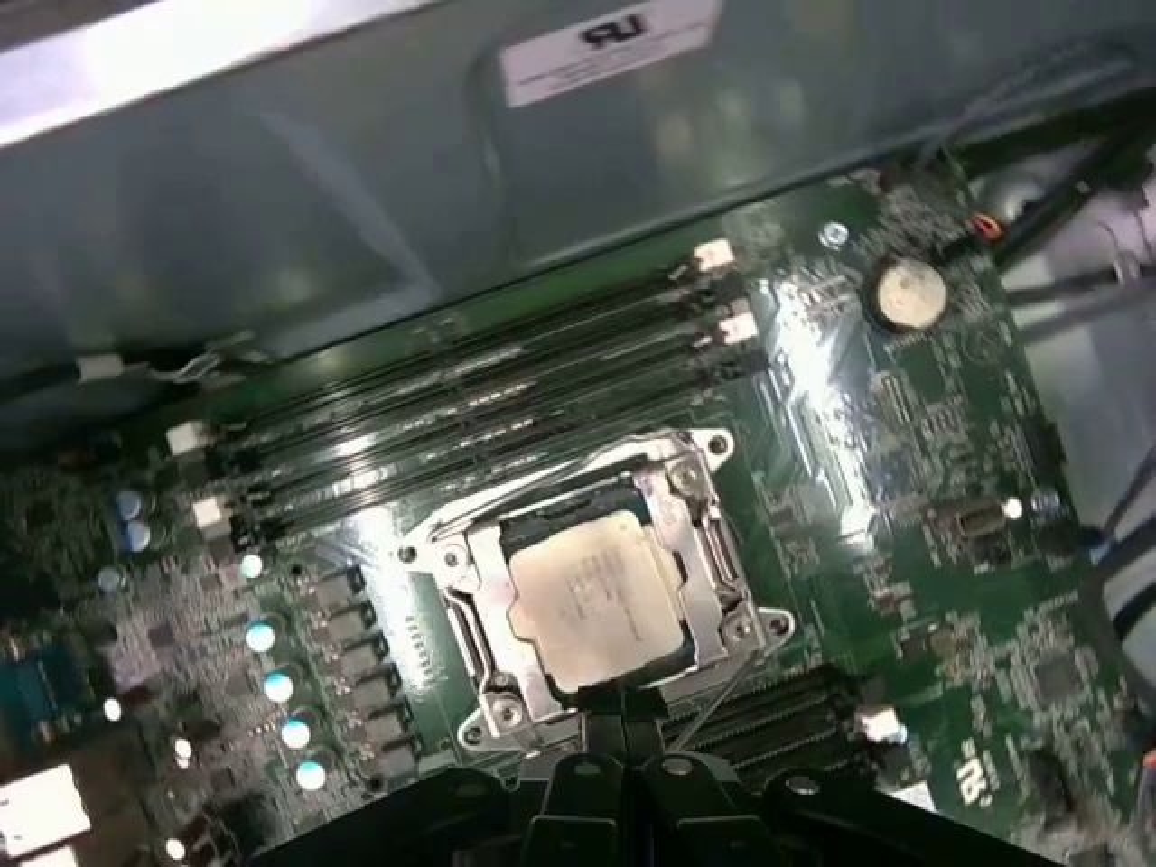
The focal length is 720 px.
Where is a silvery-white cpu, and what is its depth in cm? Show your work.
Pixel: (582, 593)
Edges: (513, 632), (674, 572)
Span in the image = √((674 - 513)² + (632 - 572)²) = 172 px
Physical span ≈ 4.9 cm
Depth = focal length × physical span / span in the image = 720 × 4.9 / 172 = 20.5 cm
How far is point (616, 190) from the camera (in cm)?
16.3
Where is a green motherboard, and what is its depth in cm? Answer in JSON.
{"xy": [904, 490], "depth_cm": 21.2}
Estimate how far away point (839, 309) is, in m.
0.210
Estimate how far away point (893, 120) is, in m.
0.184
